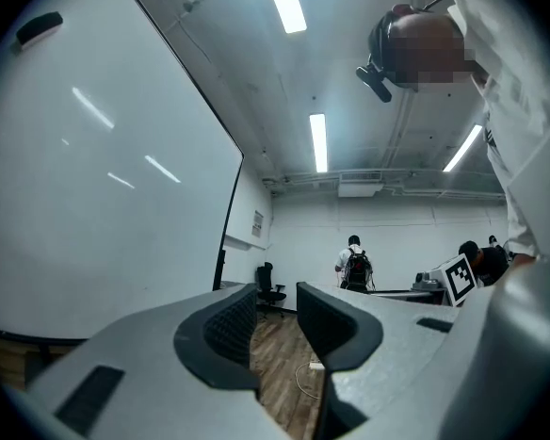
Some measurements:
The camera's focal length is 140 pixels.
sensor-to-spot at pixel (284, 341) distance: 5.9 ft.
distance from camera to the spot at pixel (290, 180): 10.8 ft.
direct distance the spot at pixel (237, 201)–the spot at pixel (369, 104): 9.2 ft.
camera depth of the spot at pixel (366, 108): 5.5 ft.
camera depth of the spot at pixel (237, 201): 8.4 ft.
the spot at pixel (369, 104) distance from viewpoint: 5.2 ft.
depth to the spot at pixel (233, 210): 8.0 ft.
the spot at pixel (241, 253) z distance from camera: 9.0 ft.
